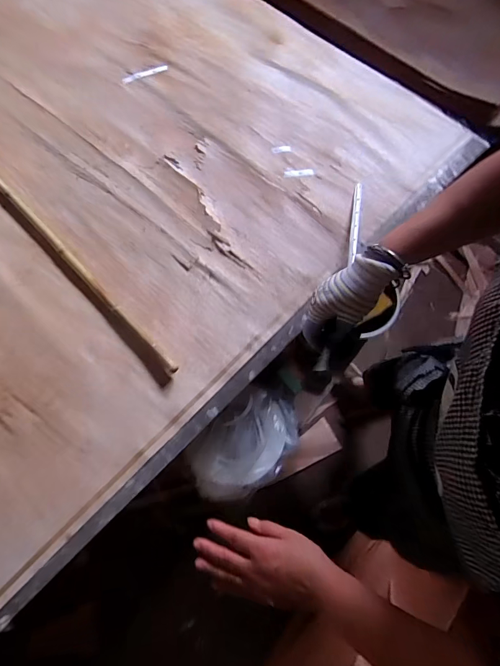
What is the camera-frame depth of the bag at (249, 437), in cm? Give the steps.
Edges: (291, 402), (199, 494)
True span parallel to the image plane ≈ 24.0 cm
Span in the image = √((291 - 199)² + (494 - 402)²) = 130 px
Focal length ≈ 370 px
Distance = focal length × true span / span in the image = 370 × 24.0 / 130 = 68.3 cm
